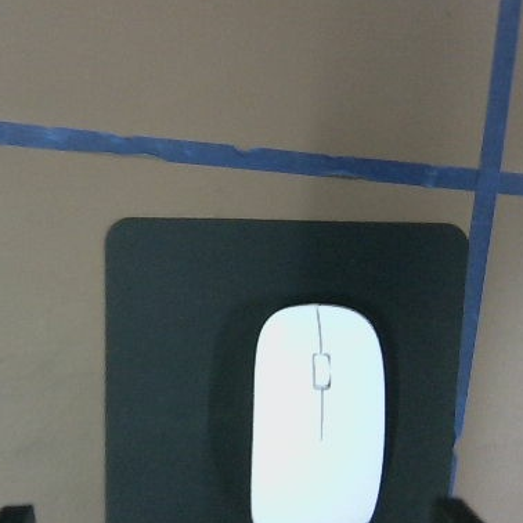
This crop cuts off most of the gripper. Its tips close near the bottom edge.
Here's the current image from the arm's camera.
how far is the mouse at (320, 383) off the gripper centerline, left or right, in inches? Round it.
2 inches right
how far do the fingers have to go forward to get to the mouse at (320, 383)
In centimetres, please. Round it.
13 centimetres
